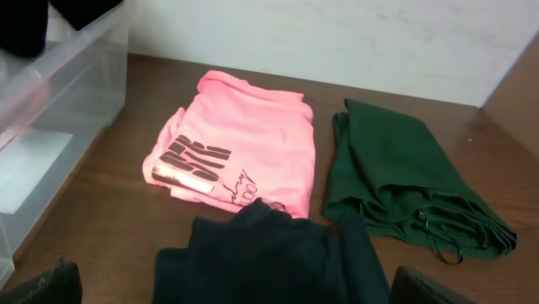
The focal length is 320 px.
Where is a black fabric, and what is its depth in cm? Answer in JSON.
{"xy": [272, 285], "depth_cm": 24.2}
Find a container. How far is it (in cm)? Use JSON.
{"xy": [74, 92], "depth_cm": 27.5}
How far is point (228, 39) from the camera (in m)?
0.564
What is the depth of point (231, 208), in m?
0.310
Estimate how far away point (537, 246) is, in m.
0.354
